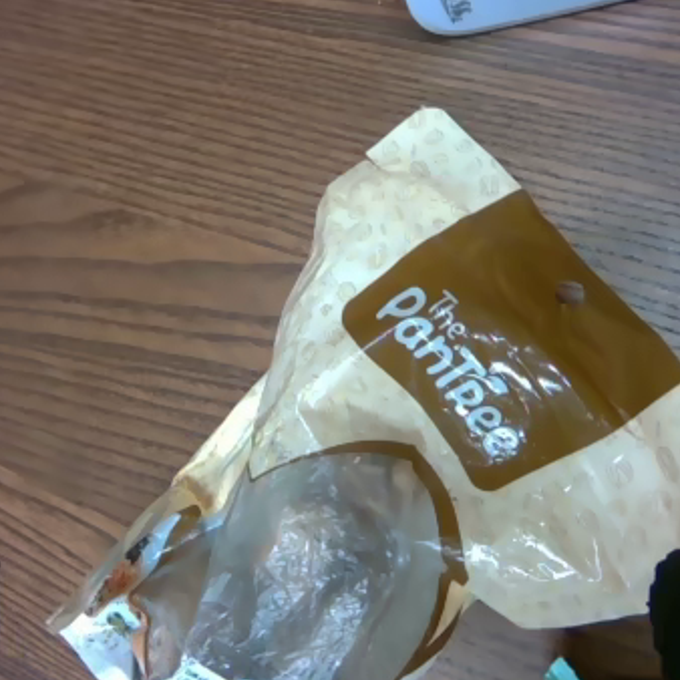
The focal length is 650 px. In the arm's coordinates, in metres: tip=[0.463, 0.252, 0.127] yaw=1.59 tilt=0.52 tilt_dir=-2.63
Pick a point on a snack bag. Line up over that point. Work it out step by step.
Snack bag: at (477, 451)
Going straight down, the gripper lands at: (424, 478)
Error right in the image ≈ 0.014 m
Error up in the image ≈ 0.008 m
Image right, in the arm's axes = (cos(yaw), sin(yaw)) = (cos(1.59), sin(1.59)) = (-0.019, 1.000)
Image up, in the arm's axes = (-sin(yaw), cos(yaw)) = (-1.000, -0.019)
Move = error right * image right + error up * image up = 0.014 * (-0.019, 1.000) + 0.008 * (-1.000, -0.019) = (-0.008, 0.014) m
Goal = tip + move = (0.463, 0.252) + (-0.008, 0.014) = (0.455, 0.266) m
Length of the move = sqrt((-0.008)^2 + 0.014^2) = 0.016 m
Lined up to begin with (within 0.02 m)? 0.016 < 0.02, so yes
